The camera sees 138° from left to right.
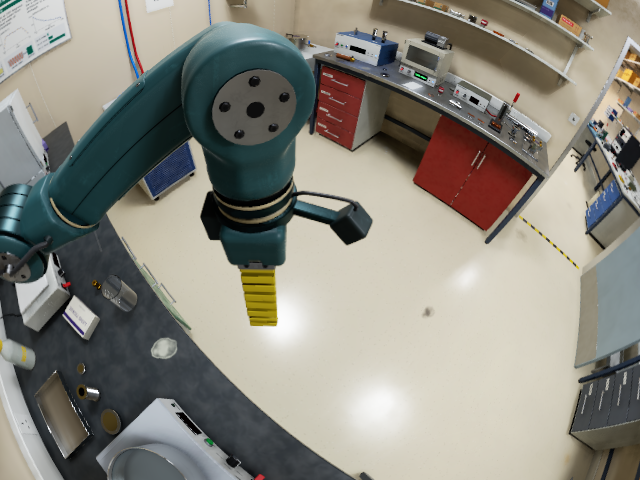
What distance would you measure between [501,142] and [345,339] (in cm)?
160.2

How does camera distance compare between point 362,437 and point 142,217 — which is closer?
point 362,437

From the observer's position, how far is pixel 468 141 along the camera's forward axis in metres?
1.633

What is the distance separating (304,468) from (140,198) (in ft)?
7.493

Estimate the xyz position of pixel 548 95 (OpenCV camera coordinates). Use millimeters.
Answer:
(1831, -1158, 1341)

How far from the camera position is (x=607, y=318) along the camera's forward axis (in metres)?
1.205

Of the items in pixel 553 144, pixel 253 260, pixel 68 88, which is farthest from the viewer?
pixel 553 144

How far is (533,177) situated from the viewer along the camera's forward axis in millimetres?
1865

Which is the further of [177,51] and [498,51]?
[498,51]

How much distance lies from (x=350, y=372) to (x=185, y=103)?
1.506m

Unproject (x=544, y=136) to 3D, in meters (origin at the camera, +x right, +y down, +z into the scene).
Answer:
(1.884, -0.868, 1.548)

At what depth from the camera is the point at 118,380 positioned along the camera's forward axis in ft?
1.590

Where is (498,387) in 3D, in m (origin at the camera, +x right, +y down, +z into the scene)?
(1.191, 0.984, 1.302)

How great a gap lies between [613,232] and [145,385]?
4.601 meters

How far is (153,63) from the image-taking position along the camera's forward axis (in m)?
1.571

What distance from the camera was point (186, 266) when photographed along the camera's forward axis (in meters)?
1.621

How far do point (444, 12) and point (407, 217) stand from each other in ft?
5.567

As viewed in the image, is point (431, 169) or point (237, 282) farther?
point (431, 169)

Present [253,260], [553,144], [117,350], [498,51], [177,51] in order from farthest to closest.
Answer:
1. [553,144]
2. [498,51]
3. [117,350]
4. [253,260]
5. [177,51]

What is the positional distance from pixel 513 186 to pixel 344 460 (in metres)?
2.094

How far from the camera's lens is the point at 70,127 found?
1.282m

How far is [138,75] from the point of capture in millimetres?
1470

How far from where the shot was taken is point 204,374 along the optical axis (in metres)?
0.542
